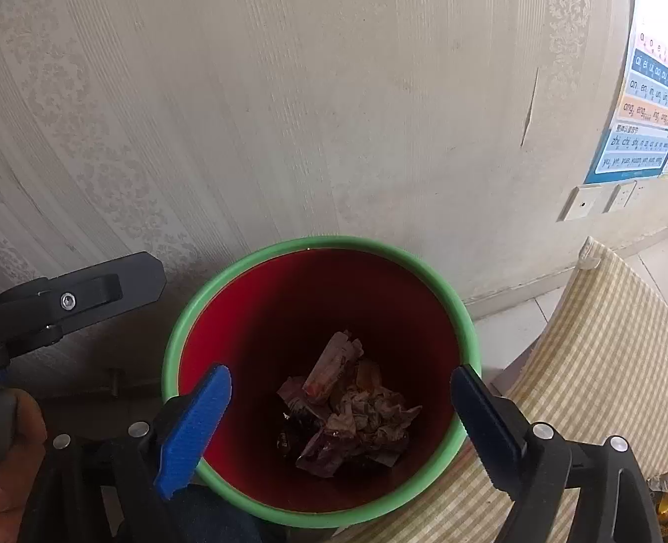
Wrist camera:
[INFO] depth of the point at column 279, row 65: 21.0 cm
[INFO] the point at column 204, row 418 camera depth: 8.6 cm
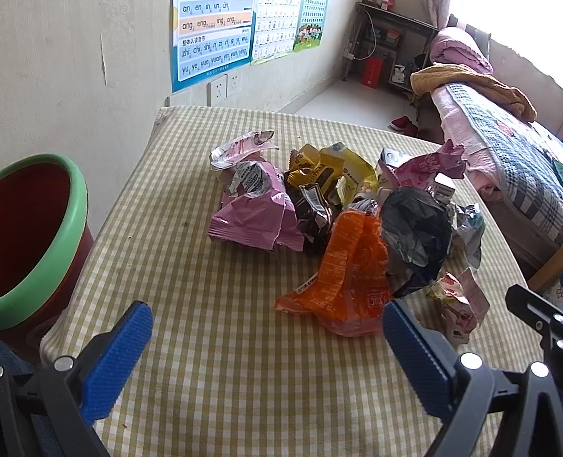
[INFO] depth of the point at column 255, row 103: 107.0 cm
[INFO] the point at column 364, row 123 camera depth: 158.1 cm
